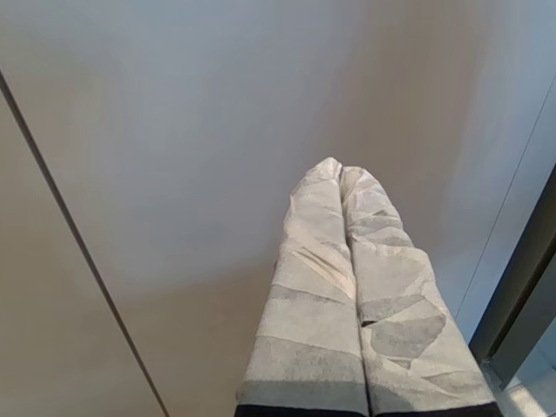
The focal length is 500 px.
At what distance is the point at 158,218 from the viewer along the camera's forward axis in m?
0.391

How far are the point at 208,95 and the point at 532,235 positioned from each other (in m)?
0.580

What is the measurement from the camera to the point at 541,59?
1.470ft

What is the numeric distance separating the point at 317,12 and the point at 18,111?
0.628 ft

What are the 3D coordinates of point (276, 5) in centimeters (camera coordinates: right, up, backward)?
(-0.1, 12.7, -31.1)

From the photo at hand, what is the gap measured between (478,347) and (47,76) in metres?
0.887

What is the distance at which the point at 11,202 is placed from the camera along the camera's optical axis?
328 millimetres

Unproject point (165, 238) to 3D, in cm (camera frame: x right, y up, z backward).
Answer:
(-9.1, -2.4, -40.8)

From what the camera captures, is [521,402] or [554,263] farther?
[521,402]

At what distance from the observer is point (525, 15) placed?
40.3cm

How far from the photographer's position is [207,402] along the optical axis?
25.34 inches

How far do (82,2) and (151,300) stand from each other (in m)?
0.269

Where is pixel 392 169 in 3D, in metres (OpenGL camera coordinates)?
(0.107, 0.037, -0.468)

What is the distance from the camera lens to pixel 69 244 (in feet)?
1.222

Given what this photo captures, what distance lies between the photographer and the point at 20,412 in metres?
0.492

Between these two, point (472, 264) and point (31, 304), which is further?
point (472, 264)

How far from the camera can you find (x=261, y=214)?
1.426 ft

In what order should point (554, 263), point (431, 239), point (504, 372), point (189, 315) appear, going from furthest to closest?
1. point (504, 372)
2. point (554, 263)
3. point (431, 239)
4. point (189, 315)

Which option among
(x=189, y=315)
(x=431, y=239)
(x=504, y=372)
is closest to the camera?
(x=189, y=315)

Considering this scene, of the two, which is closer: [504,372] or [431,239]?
[431,239]

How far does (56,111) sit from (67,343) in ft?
0.781

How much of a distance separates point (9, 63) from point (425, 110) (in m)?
0.315

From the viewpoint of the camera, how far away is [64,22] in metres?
0.269
